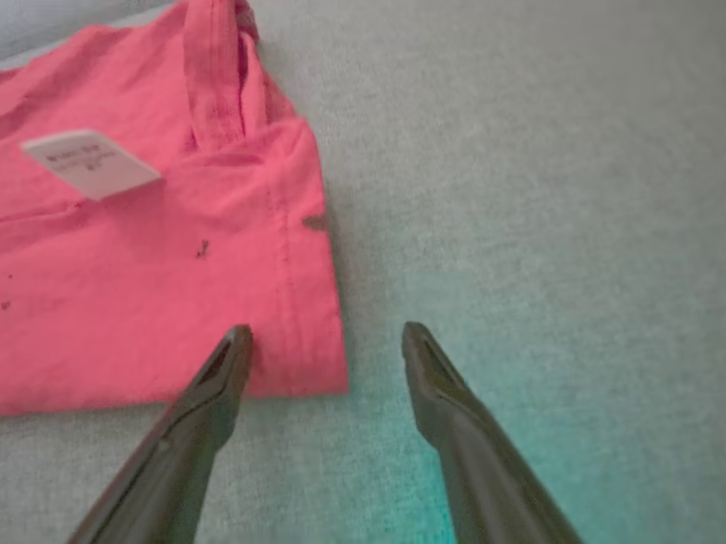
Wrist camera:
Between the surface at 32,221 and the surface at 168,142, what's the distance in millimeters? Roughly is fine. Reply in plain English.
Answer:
The distance from the surface at 32,221 to the surface at 168,142 is 65 mm.
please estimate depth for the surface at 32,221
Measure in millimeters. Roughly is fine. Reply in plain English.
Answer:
In this image, the depth of the surface at 32,221 is roughly 139 mm.
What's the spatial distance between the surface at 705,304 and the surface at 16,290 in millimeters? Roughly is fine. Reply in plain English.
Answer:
The segment joining the surface at 705,304 and the surface at 16,290 has a length of 245 mm.
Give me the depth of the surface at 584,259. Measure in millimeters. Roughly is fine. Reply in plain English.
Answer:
Relative to the camera, the surface at 584,259 sits at a depth of 138 mm.
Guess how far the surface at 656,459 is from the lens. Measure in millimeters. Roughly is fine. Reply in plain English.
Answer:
The camera sees the surface at 656,459 at a depth of 108 mm.
